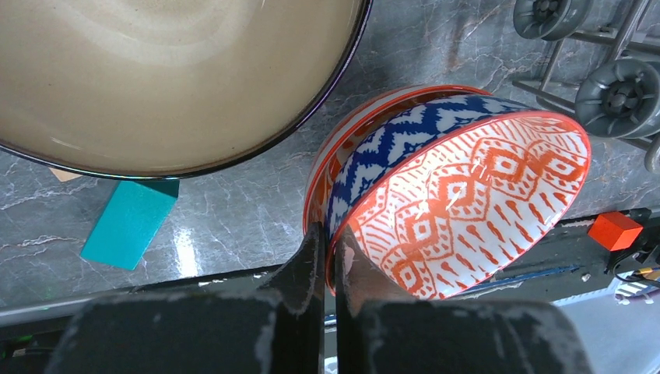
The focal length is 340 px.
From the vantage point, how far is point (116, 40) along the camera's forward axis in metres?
0.12

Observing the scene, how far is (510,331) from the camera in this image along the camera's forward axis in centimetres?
3.2

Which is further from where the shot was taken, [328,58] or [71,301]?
[71,301]

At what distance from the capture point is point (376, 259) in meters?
0.18

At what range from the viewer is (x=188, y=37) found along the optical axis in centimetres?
13.4

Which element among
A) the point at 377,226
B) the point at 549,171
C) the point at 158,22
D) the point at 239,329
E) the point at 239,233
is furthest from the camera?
the point at 239,233

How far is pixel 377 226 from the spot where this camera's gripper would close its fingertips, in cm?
4.2

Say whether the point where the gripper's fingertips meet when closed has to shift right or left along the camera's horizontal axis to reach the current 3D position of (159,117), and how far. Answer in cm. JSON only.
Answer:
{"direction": "left", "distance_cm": 6.0}

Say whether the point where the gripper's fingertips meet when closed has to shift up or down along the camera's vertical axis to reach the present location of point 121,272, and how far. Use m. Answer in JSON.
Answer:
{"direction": "down", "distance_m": 0.032}

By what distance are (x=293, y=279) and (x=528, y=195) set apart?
135mm

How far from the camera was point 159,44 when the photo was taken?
132mm

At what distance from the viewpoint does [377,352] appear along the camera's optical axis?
0.104 feet

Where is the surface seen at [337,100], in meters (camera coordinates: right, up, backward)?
(0.001, 0.047, -0.183)

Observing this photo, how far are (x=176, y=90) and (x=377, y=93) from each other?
0.344ft

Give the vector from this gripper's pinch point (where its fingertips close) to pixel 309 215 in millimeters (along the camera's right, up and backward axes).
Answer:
(-9, 7, 3)

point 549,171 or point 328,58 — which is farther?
point 549,171

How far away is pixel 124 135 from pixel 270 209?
4.16 inches

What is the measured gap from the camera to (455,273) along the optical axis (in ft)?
0.60

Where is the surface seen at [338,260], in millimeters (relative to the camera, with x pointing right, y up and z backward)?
(1, -21, -100)

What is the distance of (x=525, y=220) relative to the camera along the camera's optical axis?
0.17 meters

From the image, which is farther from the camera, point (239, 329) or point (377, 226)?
point (377, 226)

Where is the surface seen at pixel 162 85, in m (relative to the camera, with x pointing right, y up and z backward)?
(-0.066, 0.039, -0.127)

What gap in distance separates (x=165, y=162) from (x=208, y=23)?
0.06 meters

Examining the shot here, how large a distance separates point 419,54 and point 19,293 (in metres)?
0.26

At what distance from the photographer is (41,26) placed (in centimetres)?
10.4

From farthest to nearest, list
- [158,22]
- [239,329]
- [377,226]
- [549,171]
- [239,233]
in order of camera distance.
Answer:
[239,233]
[377,226]
[549,171]
[158,22]
[239,329]

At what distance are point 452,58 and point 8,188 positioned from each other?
0.770 feet
